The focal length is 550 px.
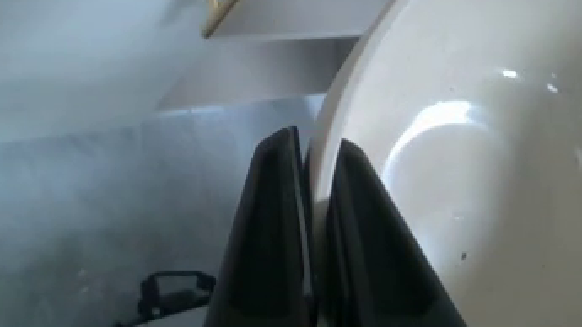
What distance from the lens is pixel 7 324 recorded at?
834 millimetres

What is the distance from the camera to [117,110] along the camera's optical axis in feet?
2.447

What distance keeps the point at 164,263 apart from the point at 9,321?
259 millimetres

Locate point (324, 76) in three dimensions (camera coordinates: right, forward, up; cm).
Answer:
(6.0, 101.2, 15.7)

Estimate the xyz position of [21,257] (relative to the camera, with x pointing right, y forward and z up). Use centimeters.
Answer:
(-42.8, 84.9, -14.9)

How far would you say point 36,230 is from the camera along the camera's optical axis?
863mm

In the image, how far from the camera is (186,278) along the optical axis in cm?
95.6

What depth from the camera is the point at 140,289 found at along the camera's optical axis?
2.967 ft

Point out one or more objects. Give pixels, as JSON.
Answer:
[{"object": "bowl", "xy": [576, 171]}]

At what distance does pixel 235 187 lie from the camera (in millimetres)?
1029

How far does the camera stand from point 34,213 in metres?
0.864

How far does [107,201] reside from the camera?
91.9cm
